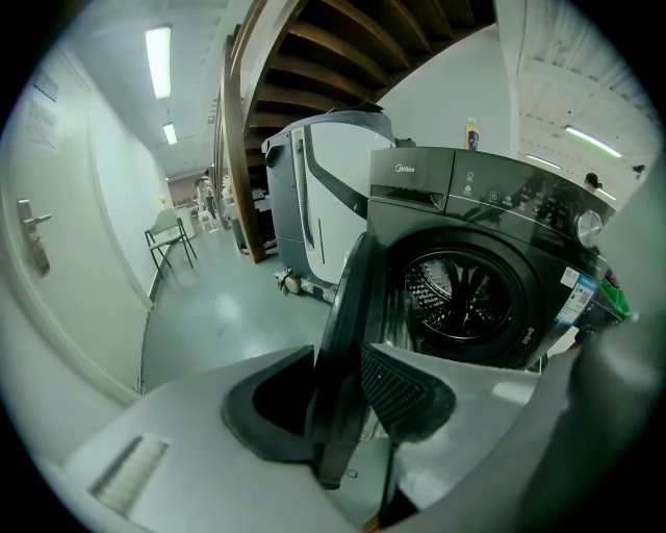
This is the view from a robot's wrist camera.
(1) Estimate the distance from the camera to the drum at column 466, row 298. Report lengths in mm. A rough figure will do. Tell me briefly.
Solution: 656 mm from the camera.
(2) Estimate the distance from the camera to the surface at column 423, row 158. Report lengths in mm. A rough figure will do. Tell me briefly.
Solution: 255 mm from the camera.
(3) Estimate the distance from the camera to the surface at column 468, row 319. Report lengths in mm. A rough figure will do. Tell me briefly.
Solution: 601 mm from the camera.
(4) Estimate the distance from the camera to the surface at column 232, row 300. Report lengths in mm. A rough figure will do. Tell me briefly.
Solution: 1083 mm from the camera.
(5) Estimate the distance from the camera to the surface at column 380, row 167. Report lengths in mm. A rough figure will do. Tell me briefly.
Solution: 335 mm from the camera.
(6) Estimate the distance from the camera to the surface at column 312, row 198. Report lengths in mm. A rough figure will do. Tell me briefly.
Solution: 663 mm from the camera.
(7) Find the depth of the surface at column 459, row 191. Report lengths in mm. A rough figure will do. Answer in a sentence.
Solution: The depth is 233 mm.
